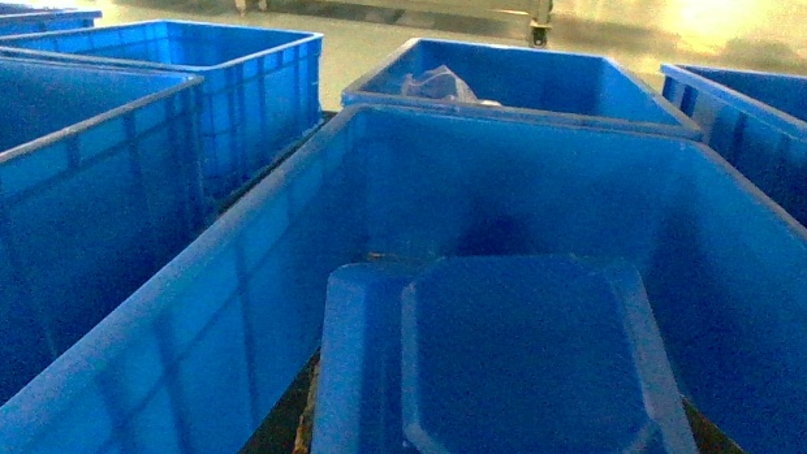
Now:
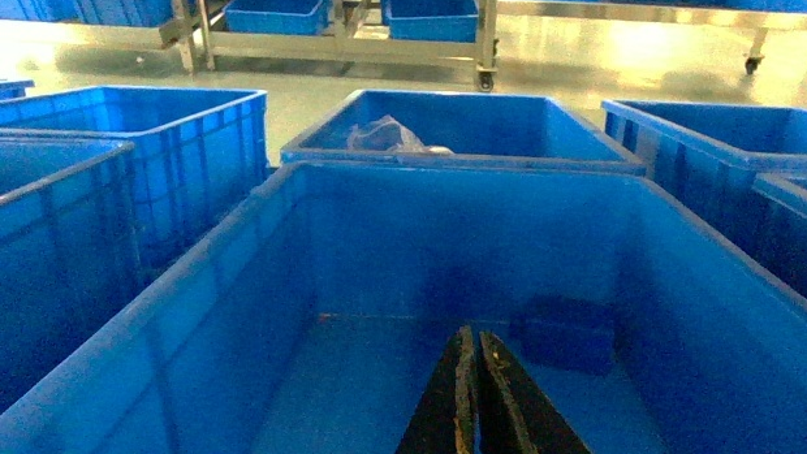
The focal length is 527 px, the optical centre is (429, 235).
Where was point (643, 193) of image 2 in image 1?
[699, 158]
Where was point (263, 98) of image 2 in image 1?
[319, 41]
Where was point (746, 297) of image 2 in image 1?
[795, 263]
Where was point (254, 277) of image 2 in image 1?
[318, 210]
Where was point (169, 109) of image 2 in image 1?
[229, 47]
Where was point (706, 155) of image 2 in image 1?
[767, 126]
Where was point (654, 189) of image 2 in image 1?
[710, 155]
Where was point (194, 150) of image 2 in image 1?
[255, 88]
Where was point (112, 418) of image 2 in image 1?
[206, 317]
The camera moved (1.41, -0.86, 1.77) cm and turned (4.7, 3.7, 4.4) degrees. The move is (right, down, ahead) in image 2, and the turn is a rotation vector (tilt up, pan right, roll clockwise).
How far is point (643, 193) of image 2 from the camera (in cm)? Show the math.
In image 1: (699, 158)
Lens distortion: small
Without the rotation = (699, 158) rotated by (-4.7, -3.7, -4.4) degrees = (650, 185)
Disparity in y = 185 - 193 = -8 px, too small to triangulate
Depth: about 43.5 cm
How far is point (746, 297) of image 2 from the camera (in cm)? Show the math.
In image 1: (795, 263)
Lens distortion: small
Without the rotation = (795, 263) rotated by (-4.7, -3.7, -4.4) degrees = (751, 279)
Disparity in y = 279 - 297 = -18 px
Pixels from centre = 279 - 235 = 44 px
Depth = (focal length * move down - pixels from centre * move ahead) / disparity = (527 * (-0.86) - 44 * 1.77) / (-18) = (-453.22 - 77.88) / (-18) = -531.1 / (-18) = 29.5 cm
